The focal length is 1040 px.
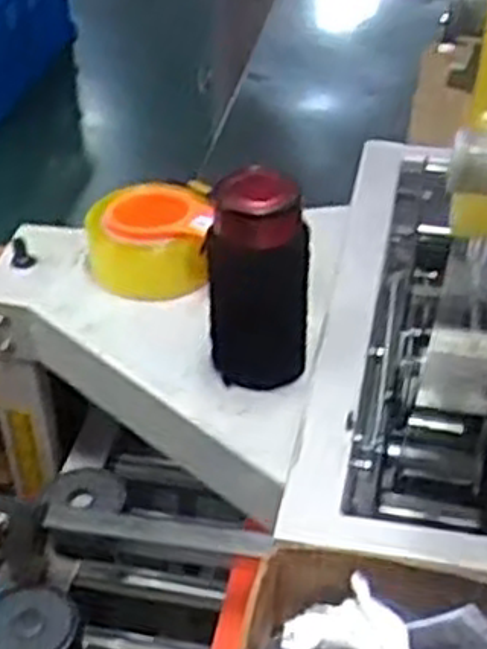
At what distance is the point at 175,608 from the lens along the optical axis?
37.04 inches

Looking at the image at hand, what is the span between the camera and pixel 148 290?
3.158ft

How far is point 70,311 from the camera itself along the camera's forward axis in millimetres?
929

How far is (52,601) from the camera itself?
2.579ft

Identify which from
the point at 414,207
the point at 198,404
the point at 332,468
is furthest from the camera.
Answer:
the point at 414,207

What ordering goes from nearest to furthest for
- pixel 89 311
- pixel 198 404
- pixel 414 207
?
pixel 198 404 < pixel 89 311 < pixel 414 207

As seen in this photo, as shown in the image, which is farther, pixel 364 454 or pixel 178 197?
pixel 178 197

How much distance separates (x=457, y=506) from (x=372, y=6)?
6.347ft

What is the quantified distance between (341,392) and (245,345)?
0.401 ft

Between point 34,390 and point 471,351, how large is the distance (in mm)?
406

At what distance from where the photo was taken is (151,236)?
0.93 m

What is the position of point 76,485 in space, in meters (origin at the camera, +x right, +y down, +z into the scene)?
(-0.144, 0.139, 0.888)

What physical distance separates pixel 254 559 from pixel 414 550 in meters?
0.15

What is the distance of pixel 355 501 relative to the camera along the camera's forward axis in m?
0.83

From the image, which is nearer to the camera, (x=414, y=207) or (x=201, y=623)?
(x=201, y=623)

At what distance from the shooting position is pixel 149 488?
1.07m

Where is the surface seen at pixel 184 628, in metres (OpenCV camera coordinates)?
(-0.054, 0.279, 0.940)

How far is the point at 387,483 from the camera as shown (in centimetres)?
81.6

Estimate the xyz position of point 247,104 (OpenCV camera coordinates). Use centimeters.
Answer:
(0.6, -38.2, 185.1)

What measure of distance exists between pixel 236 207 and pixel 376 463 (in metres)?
0.22

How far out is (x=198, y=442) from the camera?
0.82 meters

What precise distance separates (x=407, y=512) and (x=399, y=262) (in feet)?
1.27

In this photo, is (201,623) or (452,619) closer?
(452,619)
